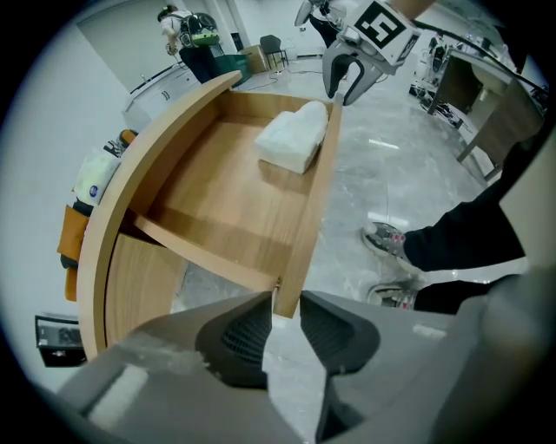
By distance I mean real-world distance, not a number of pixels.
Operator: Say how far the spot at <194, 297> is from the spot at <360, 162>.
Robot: about 39.4 inches
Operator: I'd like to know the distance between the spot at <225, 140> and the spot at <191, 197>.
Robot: about 5.7 inches
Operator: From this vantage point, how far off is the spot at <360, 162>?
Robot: about 21.8 inches
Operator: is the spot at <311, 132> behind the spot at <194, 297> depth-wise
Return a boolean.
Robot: false
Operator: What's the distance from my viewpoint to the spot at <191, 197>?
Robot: about 7.8 inches
